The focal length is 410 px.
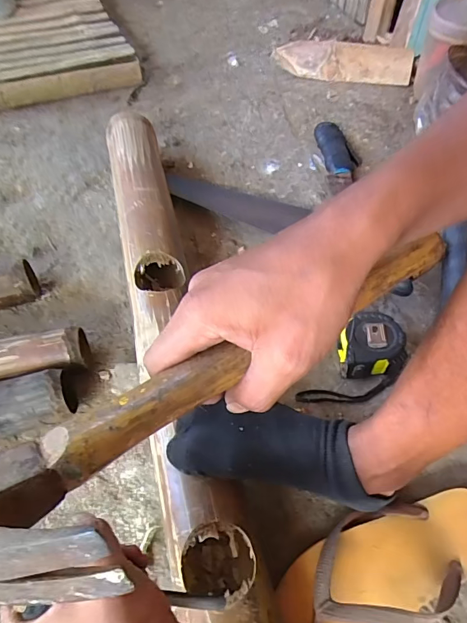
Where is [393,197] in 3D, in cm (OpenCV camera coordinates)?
(8.0, -5.5, 20.4)

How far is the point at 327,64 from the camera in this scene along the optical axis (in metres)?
0.876

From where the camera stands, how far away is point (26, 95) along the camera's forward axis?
33.34 inches

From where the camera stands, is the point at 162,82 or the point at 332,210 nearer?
the point at 332,210

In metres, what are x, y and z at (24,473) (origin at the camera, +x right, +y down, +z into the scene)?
(-0.083, 0.066, 0.165)

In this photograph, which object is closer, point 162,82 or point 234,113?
point 234,113

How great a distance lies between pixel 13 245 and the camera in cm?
64.4

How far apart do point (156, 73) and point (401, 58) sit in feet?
1.686

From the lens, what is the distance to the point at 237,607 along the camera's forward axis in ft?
0.952

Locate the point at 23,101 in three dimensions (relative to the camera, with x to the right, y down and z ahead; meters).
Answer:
(-0.398, -0.396, 0.848)

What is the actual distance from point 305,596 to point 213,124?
0.781 metres

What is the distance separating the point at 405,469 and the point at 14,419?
1.264 ft

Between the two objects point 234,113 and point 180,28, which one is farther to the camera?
point 180,28

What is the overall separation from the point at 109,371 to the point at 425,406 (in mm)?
369

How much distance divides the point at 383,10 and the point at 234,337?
1107mm

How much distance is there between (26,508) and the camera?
0.162m

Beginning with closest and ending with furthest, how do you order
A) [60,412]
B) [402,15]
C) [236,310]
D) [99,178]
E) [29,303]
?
1. [236,310]
2. [60,412]
3. [29,303]
4. [99,178]
5. [402,15]

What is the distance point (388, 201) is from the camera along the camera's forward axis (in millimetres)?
203

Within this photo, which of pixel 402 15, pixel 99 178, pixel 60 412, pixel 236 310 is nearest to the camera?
pixel 236 310

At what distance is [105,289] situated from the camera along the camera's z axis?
589mm

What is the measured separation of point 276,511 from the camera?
1.311ft

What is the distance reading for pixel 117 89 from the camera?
0.910 m

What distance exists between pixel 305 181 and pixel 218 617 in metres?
0.638
